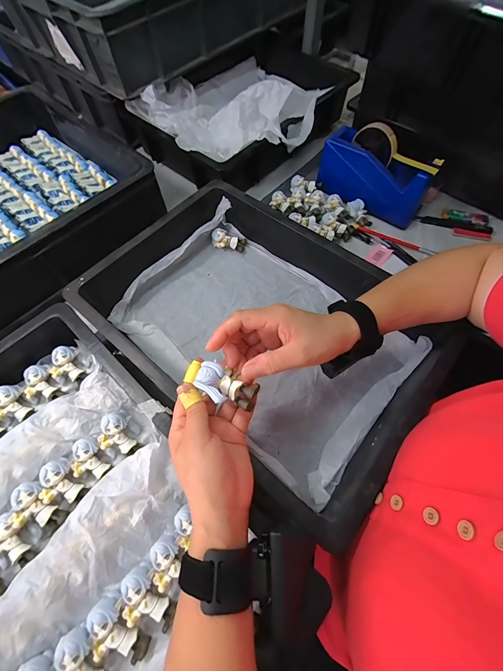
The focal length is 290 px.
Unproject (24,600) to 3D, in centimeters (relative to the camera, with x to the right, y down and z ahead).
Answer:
(-20.9, 24.4, 26.4)

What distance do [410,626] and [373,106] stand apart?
0.661 metres

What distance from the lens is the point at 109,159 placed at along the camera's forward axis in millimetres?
529

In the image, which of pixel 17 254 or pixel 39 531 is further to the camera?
pixel 17 254

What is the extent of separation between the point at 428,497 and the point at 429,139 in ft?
1.738

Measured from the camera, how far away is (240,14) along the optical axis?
56.0 centimetres

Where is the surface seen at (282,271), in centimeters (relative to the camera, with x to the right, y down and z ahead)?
(5.4, -11.0, 49.4)

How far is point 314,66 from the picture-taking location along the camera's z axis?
1.964 feet

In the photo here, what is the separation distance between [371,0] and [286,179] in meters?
0.271

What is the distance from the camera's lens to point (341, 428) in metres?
0.360

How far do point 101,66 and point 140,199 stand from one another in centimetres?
26.7

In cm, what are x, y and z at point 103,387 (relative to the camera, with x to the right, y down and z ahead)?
(-18.4, 6.5, 35.9)

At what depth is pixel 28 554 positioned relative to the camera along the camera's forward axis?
0.291 meters

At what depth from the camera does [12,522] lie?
295 mm

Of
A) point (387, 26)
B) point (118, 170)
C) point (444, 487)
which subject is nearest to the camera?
point (444, 487)

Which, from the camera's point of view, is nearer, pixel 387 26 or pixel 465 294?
pixel 465 294

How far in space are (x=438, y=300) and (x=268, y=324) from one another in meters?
0.186

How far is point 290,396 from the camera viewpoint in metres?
0.401

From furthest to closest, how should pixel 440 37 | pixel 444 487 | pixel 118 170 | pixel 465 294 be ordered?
1. pixel 118 170
2. pixel 440 37
3. pixel 465 294
4. pixel 444 487

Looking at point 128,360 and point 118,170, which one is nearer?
point 128,360

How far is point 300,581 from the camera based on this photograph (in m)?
0.239

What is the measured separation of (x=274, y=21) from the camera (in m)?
0.588

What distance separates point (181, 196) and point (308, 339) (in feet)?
1.668
